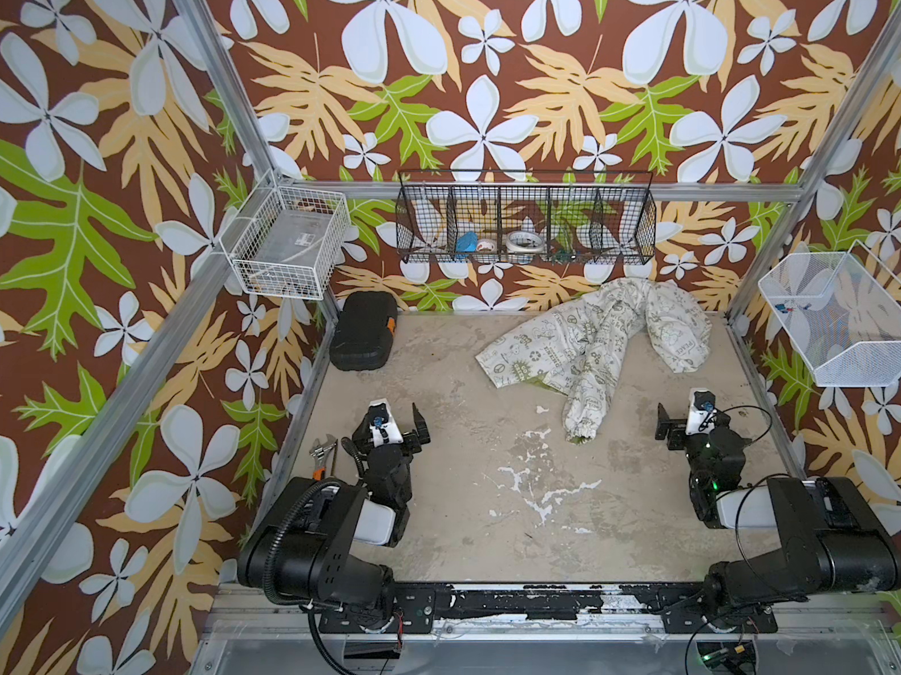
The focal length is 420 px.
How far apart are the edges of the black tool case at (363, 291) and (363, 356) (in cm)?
23.7
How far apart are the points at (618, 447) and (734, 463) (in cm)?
30.6
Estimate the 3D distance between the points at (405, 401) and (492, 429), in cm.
23.6
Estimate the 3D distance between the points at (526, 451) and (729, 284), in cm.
76.4
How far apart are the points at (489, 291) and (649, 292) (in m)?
0.444
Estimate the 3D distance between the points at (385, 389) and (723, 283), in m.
0.978
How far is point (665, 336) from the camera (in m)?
1.072
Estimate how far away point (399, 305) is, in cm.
125.2
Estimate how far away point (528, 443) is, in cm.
97.2
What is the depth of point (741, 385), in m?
1.075
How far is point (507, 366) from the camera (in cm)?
108.0
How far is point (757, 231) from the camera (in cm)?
106.2
